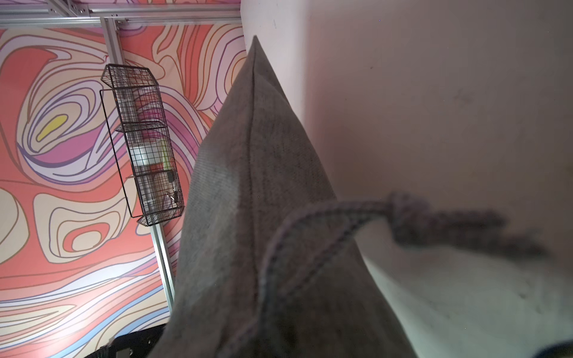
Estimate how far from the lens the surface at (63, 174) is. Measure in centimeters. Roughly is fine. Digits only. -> 59
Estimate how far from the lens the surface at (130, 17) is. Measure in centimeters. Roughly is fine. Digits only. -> 58
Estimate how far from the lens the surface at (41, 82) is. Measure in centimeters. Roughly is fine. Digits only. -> 56
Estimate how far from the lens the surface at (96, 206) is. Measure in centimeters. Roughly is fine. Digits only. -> 61
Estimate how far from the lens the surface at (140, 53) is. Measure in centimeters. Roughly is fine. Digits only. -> 61
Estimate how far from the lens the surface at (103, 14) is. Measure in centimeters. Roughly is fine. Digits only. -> 56
